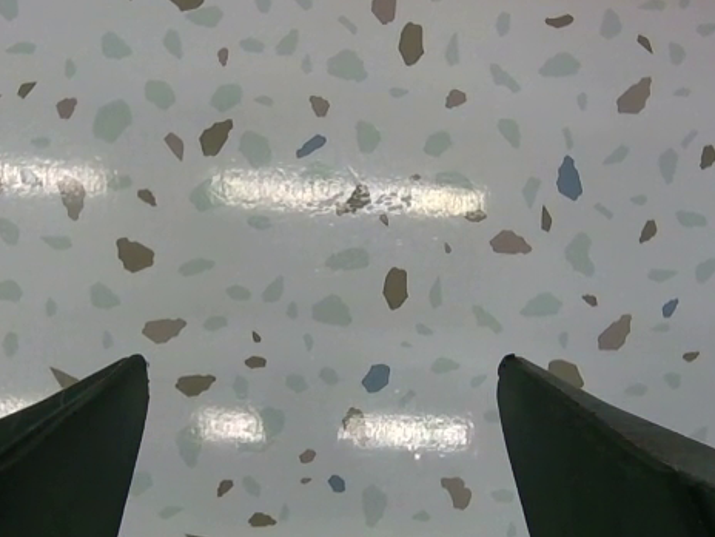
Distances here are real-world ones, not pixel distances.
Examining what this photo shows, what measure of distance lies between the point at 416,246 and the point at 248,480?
0.469ft

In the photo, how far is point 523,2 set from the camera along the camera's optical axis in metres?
0.308

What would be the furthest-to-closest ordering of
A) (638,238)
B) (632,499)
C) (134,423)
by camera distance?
(638,238), (134,423), (632,499)

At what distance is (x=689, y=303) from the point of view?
31.9 cm

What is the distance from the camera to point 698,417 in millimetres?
320

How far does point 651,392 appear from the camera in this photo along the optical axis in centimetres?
31.7

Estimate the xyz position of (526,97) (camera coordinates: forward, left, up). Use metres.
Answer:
(0.309, -0.083, 0.084)

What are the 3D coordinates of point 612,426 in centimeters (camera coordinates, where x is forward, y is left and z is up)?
(9.9, -4.1, -2.6)

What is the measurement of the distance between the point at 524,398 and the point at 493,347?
180 mm

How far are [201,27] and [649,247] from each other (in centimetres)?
24.8

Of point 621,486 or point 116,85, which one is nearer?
point 621,486

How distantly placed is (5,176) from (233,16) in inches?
5.24

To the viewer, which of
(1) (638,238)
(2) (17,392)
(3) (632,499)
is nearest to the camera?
(3) (632,499)

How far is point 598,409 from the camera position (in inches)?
4.22

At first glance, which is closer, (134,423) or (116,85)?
(134,423)

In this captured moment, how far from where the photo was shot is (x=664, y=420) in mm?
318

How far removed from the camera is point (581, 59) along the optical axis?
0.312m

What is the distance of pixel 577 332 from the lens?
12.29 inches

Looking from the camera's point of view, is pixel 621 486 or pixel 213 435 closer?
pixel 621 486

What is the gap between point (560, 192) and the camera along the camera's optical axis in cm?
31.1

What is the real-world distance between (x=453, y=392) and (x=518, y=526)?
7.9 centimetres

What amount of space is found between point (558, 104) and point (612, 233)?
71 mm

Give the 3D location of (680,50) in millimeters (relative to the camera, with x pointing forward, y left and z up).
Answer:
(317, -162, 110)
